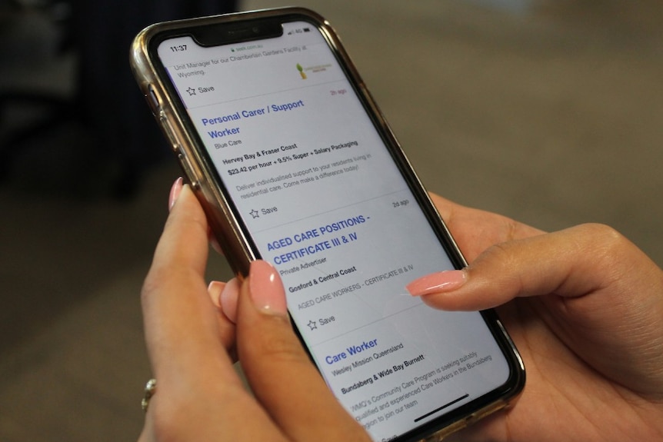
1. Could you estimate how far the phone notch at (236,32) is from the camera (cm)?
around 34.3 centimetres
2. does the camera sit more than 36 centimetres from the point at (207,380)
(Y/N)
N
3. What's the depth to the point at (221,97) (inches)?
around 12.9 inches
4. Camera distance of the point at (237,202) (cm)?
around 31.3 centimetres
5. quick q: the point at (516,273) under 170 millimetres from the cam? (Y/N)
N
